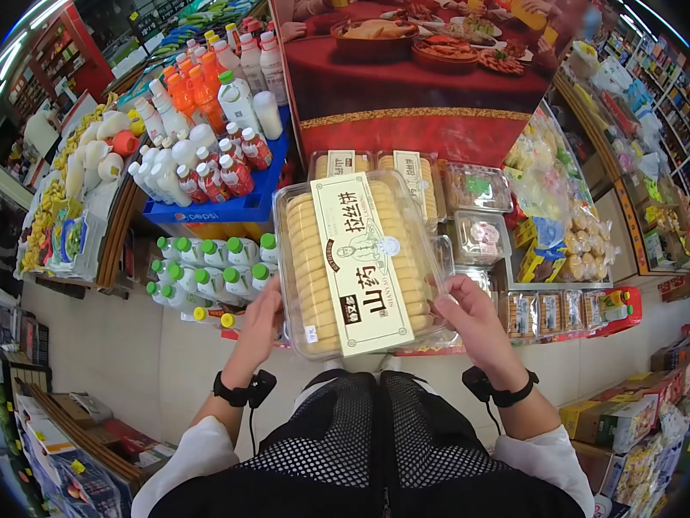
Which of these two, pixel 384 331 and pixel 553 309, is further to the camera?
pixel 553 309

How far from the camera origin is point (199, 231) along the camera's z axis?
86.9 centimetres

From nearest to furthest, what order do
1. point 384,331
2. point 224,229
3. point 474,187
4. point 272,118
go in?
point 384,331
point 272,118
point 474,187
point 224,229

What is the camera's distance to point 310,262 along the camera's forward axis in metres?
0.345

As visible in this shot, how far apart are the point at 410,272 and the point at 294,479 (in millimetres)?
283

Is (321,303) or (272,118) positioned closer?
(321,303)

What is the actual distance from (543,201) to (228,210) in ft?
3.160

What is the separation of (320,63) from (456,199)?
0.572 meters

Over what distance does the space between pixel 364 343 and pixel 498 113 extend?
2.333 ft

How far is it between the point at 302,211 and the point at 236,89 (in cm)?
47.0

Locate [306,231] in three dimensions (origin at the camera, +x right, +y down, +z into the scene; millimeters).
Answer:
(-53, -39, 365)

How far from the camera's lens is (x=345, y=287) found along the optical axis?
324 millimetres

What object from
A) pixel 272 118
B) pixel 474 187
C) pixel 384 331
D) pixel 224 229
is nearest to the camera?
pixel 384 331

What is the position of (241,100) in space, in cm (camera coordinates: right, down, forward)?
(-28.0, -43.0, 58.8)

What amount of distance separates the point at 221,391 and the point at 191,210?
0.561 meters

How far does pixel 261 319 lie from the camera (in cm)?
33.2

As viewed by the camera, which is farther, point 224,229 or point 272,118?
point 224,229

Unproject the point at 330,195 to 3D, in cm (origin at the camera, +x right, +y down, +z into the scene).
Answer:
(-2.1, -9.3, 38.0)

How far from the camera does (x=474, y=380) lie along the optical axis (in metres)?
0.321

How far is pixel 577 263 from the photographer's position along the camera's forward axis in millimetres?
687

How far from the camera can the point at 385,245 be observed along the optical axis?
347mm

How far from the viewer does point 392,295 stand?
32.0cm

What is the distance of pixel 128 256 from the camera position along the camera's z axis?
4.301ft
